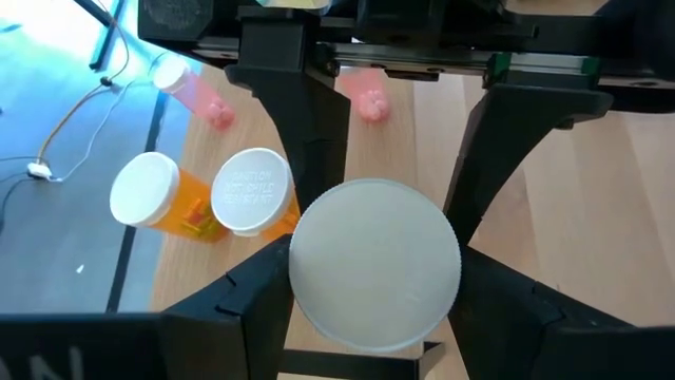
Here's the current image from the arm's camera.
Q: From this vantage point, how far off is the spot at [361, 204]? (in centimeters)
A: 10.5
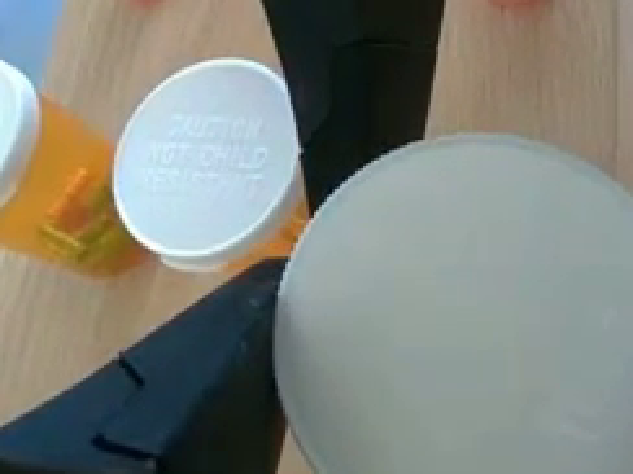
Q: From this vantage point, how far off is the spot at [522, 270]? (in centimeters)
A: 10.0
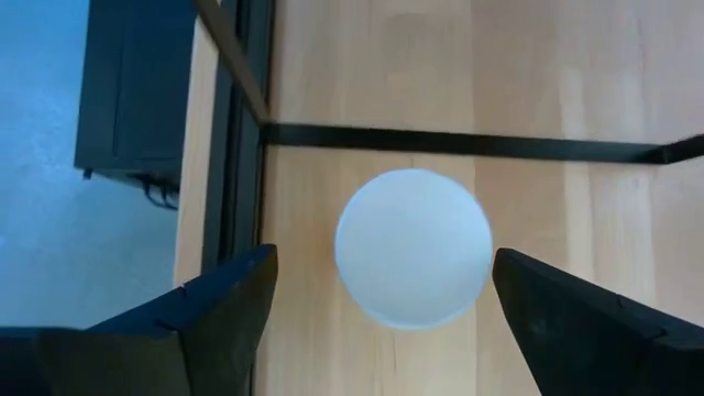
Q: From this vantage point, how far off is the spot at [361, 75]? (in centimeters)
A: 17.6
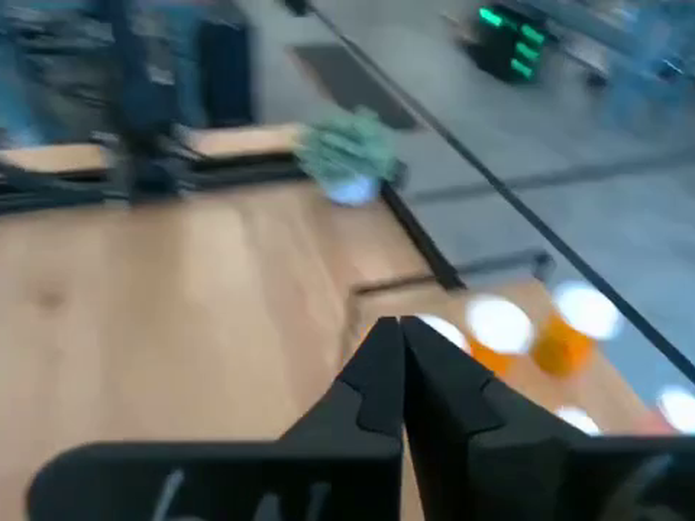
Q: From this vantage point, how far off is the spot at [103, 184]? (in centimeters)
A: 71.8
